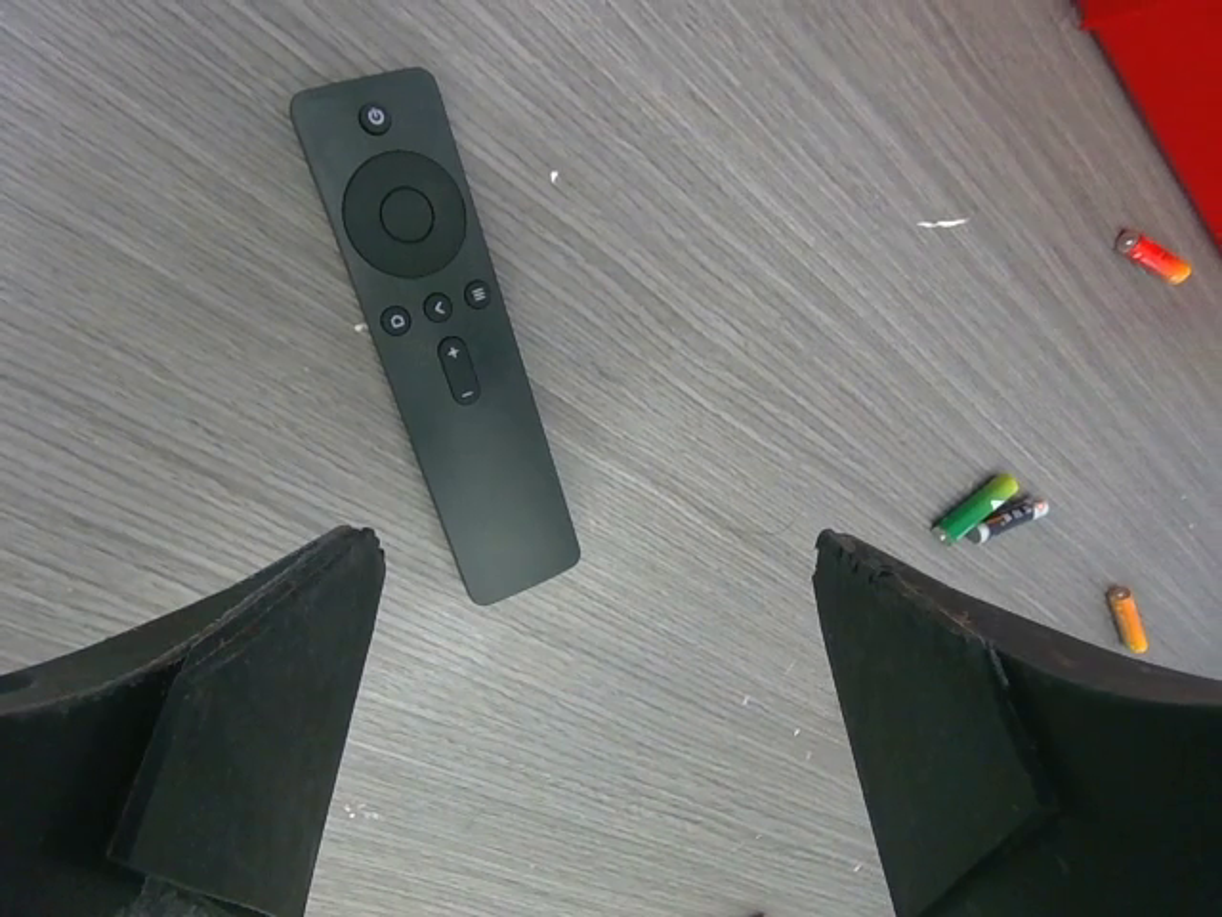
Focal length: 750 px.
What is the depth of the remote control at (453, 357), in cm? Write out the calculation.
Real size ~ 14.7 cm
Edges: (357, 81), (533, 584)
Apparent size = sqrt((533 - 357)**2 + (584 - 81)**2) = 533 px
Depth = focal length * real size / apparent size = 750 * 14.7 / 533 = 20.7 cm
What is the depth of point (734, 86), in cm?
23.9
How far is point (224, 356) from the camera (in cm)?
19.7
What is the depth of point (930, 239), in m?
0.285
